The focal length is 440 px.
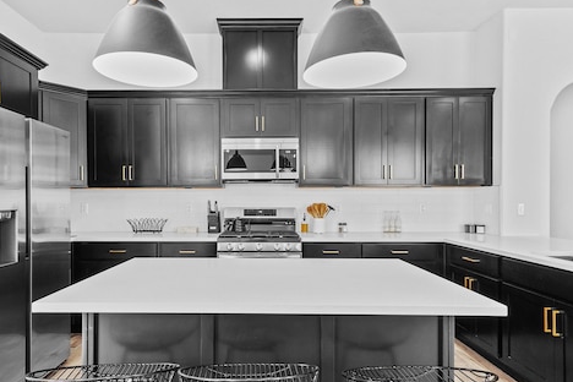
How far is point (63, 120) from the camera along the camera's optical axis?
418 cm

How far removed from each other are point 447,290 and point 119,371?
139cm

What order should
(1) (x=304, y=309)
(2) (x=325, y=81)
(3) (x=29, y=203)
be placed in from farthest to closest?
(3) (x=29, y=203), (2) (x=325, y=81), (1) (x=304, y=309)

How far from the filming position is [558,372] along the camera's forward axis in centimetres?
270

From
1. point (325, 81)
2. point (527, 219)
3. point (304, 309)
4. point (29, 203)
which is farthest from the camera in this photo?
point (527, 219)

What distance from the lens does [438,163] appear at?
14.8 feet

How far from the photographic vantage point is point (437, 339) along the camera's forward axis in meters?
1.87

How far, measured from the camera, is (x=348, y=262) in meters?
2.58

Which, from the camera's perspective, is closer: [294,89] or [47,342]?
[47,342]

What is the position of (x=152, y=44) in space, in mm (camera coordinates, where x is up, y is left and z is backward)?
(551, 507, -1628)

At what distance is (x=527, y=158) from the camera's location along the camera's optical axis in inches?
168

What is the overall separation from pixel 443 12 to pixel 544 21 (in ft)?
3.00

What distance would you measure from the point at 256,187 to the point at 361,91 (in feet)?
4.88

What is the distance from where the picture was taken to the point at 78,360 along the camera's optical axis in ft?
11.7

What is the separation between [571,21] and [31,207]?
16.0 feet

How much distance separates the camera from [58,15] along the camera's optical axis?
4151mm

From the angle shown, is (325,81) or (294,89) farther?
(294,89)

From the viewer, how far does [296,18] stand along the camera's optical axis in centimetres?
433

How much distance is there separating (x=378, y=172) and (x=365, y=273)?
243 centimetres

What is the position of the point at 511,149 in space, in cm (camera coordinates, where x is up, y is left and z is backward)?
(39, -213, -428)

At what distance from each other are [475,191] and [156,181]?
3378 millimetres

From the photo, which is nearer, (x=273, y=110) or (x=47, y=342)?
(x=47, y=342)

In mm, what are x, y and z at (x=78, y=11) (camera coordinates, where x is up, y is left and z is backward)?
(1708, 1980, -4082)
